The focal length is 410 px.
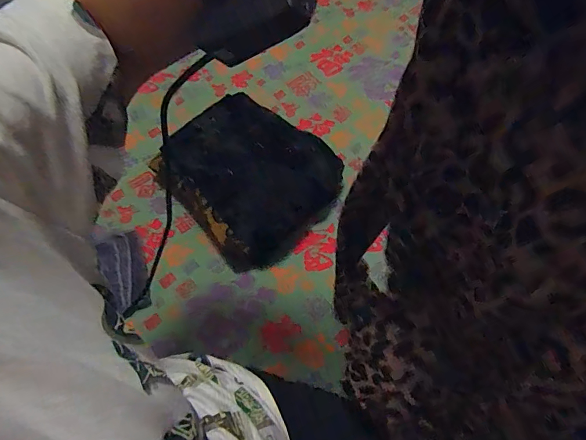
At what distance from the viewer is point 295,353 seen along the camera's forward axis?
654mm

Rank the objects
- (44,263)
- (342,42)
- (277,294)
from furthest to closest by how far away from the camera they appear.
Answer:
(342,42) > (277,294) > (44,263)

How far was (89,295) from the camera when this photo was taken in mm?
269

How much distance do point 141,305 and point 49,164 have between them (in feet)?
1.624

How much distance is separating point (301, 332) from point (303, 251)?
0.495ft

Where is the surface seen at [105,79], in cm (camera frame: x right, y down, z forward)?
(-12.1, -9.0, 26.2)

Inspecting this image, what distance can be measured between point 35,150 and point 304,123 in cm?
74.0

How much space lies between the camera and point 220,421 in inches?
15.96

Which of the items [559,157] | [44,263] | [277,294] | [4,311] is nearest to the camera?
[559,157]

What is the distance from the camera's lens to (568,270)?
215 millimetres

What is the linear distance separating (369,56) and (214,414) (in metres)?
0.925

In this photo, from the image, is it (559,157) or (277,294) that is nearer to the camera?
(559,157)

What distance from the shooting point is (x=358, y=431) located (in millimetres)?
605

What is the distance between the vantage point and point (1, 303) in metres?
0.217

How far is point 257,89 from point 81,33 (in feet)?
2.452

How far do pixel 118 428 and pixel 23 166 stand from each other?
0.154 m

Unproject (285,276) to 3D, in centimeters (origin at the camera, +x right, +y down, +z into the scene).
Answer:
(-1.4, 10.0, 72.8)

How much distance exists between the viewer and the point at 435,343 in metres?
0.412

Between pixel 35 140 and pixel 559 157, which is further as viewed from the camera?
pixel 35 140

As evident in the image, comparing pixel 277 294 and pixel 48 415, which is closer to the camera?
pixel 48 415

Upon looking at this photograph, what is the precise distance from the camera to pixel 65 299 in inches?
9.96

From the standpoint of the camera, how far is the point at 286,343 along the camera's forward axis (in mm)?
664

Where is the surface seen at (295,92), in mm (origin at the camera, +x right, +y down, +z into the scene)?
(6, -306, 978)
